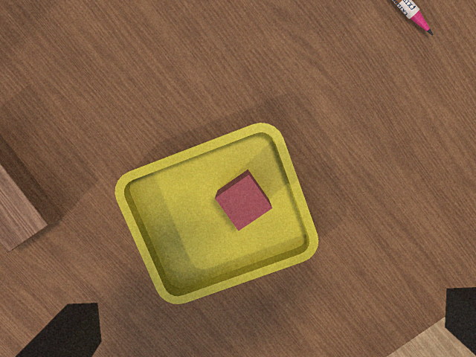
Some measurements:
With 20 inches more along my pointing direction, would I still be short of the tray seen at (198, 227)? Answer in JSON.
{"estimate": false}
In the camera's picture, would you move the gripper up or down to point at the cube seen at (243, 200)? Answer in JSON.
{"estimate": "up"}
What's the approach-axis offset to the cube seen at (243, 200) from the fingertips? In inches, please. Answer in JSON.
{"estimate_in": 5.3}
